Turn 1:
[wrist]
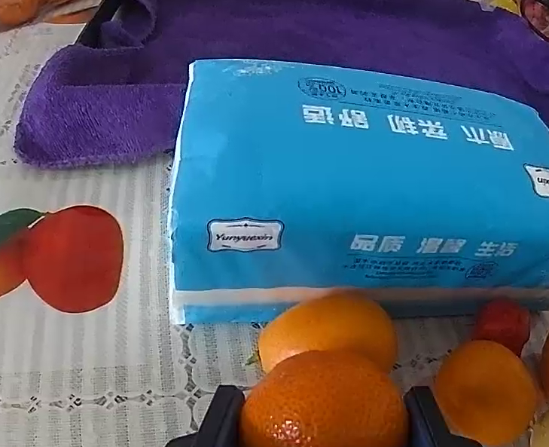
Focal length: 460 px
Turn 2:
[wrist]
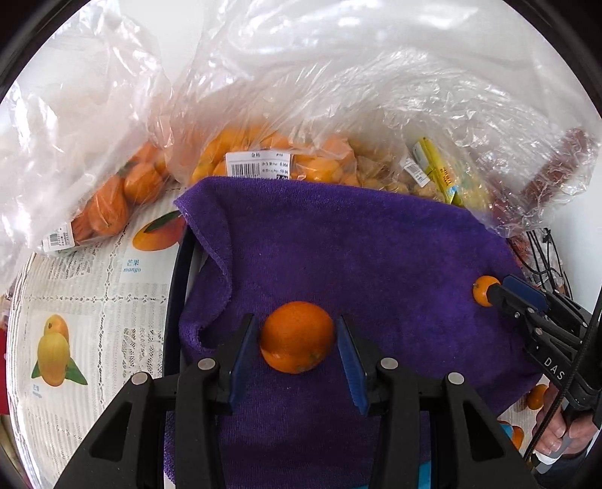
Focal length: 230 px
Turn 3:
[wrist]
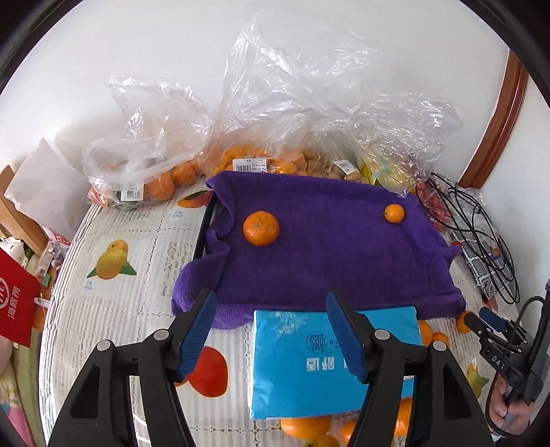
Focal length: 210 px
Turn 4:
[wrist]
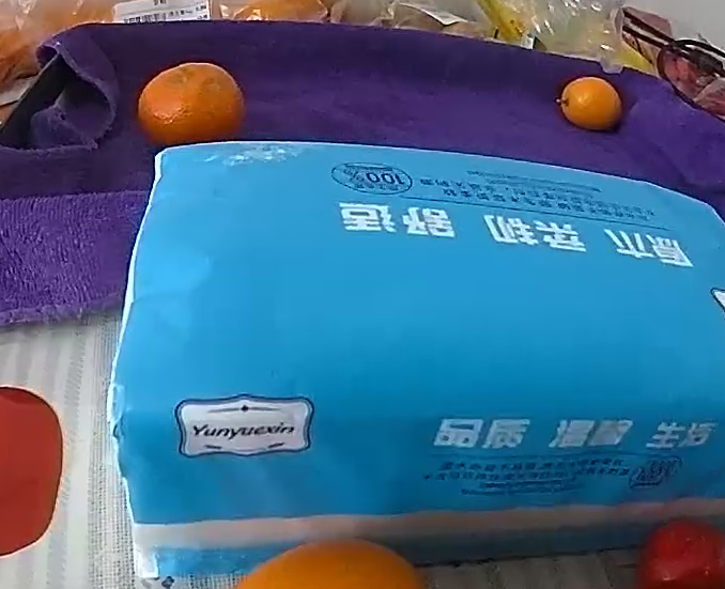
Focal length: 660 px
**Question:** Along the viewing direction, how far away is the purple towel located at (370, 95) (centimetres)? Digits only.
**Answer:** 34.1

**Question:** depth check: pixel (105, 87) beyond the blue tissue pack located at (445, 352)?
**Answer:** Yes

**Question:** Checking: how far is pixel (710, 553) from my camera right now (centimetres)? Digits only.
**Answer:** 12.0

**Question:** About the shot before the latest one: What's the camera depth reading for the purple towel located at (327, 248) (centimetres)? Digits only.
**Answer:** 26.8

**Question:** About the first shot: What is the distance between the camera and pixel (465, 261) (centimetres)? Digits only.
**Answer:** 13.6

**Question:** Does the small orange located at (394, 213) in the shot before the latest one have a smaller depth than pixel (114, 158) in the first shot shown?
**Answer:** No

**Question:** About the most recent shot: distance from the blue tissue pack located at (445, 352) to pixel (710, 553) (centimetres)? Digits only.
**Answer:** 7.9

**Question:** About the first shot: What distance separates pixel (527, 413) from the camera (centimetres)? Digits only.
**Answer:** 12.5

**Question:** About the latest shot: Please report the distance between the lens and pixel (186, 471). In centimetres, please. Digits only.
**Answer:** 9.5

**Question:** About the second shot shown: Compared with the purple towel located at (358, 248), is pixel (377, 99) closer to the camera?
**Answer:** Yes

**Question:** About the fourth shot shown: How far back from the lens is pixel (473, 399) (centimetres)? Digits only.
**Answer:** 9.7

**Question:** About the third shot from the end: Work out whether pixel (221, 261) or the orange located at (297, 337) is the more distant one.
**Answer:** pixel (221, 261)

